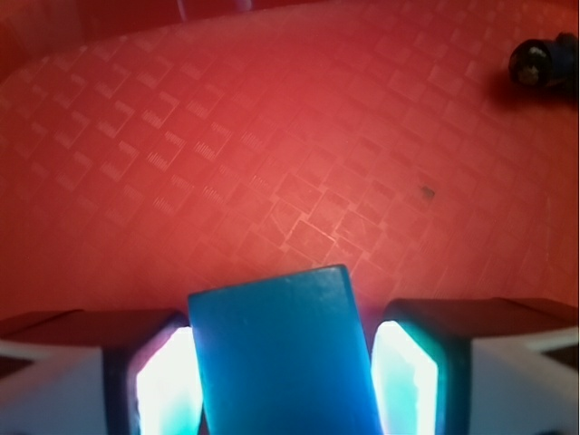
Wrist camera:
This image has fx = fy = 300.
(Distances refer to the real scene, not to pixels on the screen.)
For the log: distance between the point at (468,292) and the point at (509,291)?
1.6 cm
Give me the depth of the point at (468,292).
9.3 cm
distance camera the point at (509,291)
9.3 cm
